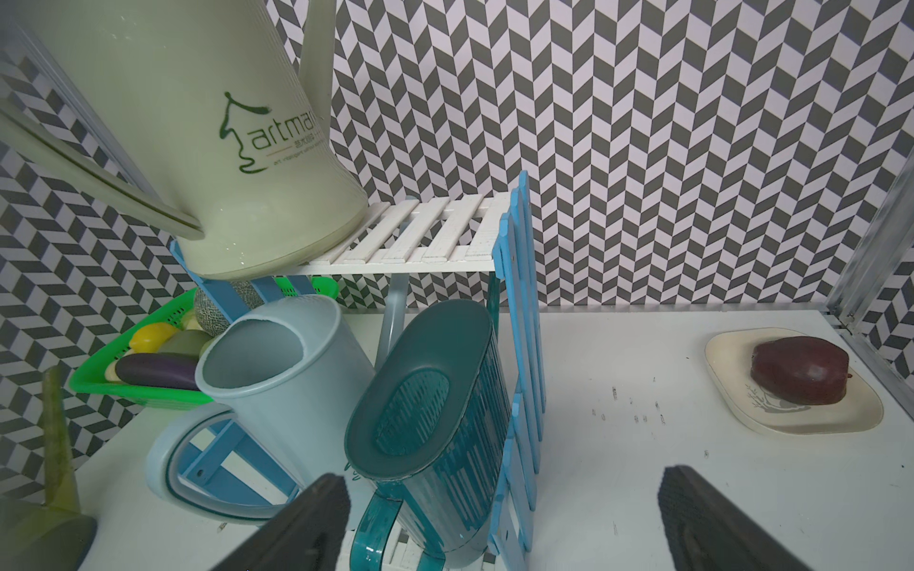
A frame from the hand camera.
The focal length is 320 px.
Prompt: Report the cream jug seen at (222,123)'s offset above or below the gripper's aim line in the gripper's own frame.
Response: up by 0.088m

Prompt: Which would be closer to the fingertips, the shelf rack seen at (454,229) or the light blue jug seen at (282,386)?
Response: the shelf rack

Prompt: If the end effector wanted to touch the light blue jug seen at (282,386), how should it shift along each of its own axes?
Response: left by 0.131m, then down by 0.063m, then forward by 0.106m

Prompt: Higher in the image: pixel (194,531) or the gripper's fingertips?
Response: the gripper's fingertips

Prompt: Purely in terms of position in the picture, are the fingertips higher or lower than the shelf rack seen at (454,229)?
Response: lower

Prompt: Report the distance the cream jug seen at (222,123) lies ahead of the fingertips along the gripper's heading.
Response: 0.118m

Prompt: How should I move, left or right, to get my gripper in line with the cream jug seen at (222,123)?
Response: left

